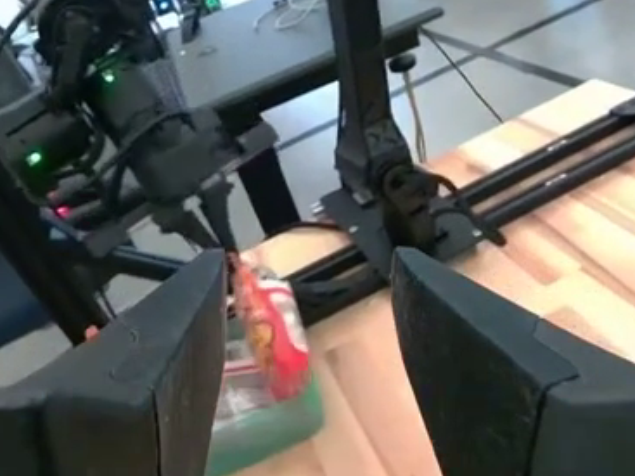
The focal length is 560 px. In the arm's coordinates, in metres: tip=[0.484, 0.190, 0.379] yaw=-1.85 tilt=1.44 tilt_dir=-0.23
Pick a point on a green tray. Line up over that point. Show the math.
Green tray: at (284, 398)
Going straight down, the gripper lands: below the image
Error right in the image ≈ -0.119 m
Error up in the image ≈ 0.259 m
Image right, in the arm's axes = (cos(yaw), sin(yaw)) = (cos(-1.85), sin(-1.85)) = (-0.276, -0.961)
Image up, in the arm's axes = (-sin(yaw), cos(yaw)) = (0.961, -0.276)
Move = error right × image right + error up × image up = -0.119 × (-0.276, -0.961) + 0.259 × (0.961, -0.276) = (0.282, 0.043) m
Goal = tip + move = (0.484, 0.190) + (0.282, 0.043) = (0.766, 0.233) m
Length of the move = √(0.282² + 0.043²) = 0.285 m
Lined up to begin with (within 0.02 m)? 0.285 ≥ 0.02, so no
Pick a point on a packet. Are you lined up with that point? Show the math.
Packet: at (267, 326)
Going straight down, the gripper lands: below the image
Error right in the image ≈ -0.110 m
Error up in the image ≈ 0.282 m
Image right, in the arm's axes = (cos(yaw), sin(yaw)) = (cos(-1.85), sin(-1.85)) = (-0.276, -0.961)
Image up, in the arm's axes = (-sin(yaw), cos(yaw)) = (0.961, -0.276)
Move = error right × image right + error up × image up = -0.110 × (-0.276, -0.961) + 0.282 × (0.961, -0.276) = (0.301, 0.028) m
Goal = tip + move = (0.484, 0.190) + (0.301, 0.028) = (0.785, 0.218) m
Length of the move = √(0.301² + 0.028²) = 0.302 m
Lined up (within 0.02 m)? 0.302 ≥ 0.02, so no
